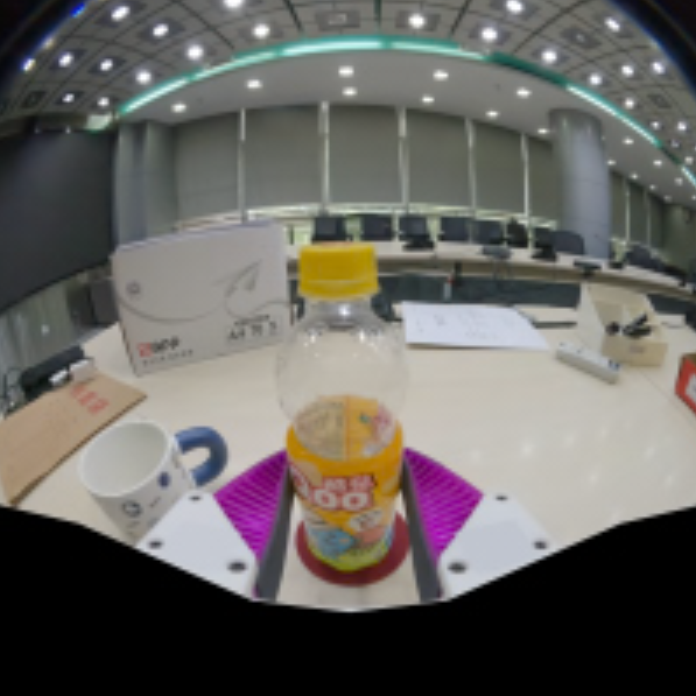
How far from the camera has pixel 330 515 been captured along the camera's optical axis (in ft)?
0.47

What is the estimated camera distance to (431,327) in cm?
59.0

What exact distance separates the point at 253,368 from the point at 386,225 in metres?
4.09

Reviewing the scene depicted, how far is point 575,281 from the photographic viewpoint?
5.311 ft

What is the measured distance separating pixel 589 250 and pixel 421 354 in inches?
173.81

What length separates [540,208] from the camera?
16.187 feet

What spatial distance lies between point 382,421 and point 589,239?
4.74 metres

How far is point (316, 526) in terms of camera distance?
15.4cm

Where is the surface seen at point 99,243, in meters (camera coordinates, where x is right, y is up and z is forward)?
(-3.411, 1.381, 2.907)

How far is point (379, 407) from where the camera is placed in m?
0.12

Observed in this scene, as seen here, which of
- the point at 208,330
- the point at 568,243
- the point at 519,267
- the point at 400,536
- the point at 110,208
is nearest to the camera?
the point at 400,536

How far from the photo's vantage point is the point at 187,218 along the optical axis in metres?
4.35

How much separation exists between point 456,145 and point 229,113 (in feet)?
13.26

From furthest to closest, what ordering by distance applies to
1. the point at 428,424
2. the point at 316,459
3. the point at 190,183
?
the point at 190,183, the point at 428,424, the point at 316,459

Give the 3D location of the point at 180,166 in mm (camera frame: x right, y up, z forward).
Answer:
(-2889, 3064, 3924)

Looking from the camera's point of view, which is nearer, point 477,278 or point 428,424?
point 428,424

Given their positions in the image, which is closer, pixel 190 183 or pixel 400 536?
pixel 400 536

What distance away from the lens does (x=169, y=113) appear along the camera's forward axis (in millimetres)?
2917

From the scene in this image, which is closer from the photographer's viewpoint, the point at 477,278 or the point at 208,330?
the point at 208,330

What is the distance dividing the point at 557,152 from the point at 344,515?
17.178ft

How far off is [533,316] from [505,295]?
129.0 centimetres

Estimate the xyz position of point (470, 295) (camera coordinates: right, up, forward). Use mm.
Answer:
(766, 324, 1790)

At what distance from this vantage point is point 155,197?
3545 mm
